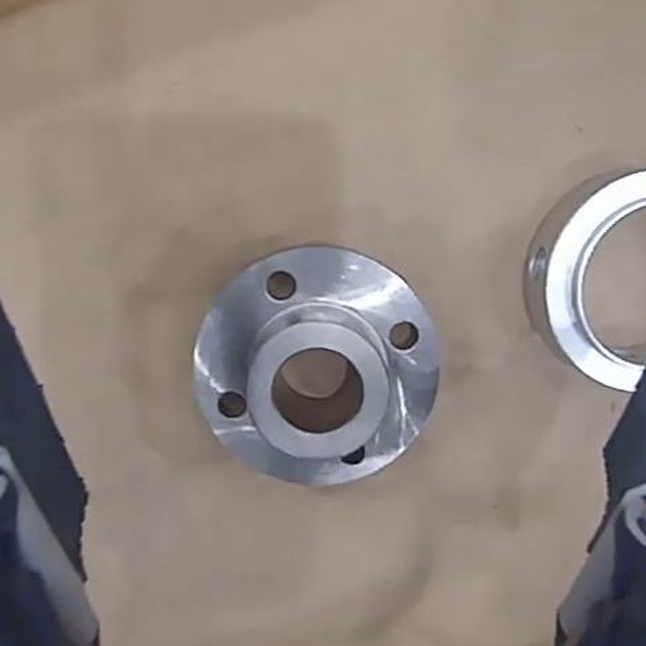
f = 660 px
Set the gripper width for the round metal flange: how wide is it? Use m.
about 0.055 meters
